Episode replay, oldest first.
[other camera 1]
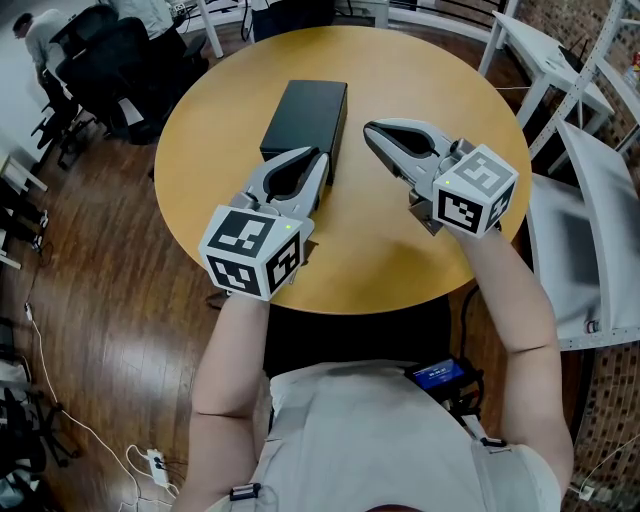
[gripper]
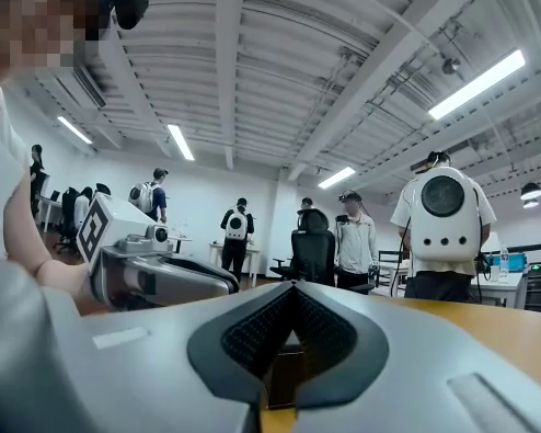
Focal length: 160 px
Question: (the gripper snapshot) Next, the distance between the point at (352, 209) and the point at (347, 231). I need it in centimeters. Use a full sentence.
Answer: The vector from the point at (352, 209) to the point at (347, 231) has a length of 24 cm.

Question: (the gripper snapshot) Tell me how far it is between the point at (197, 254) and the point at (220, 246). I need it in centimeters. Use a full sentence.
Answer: Measured point to point, the point at (197, 254) and the point at (220, 246) are 96 cm apart.

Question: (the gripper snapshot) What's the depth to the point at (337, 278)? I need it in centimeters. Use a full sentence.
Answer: The z-distance from the camera to the point at (337, 278) is 167 cm.

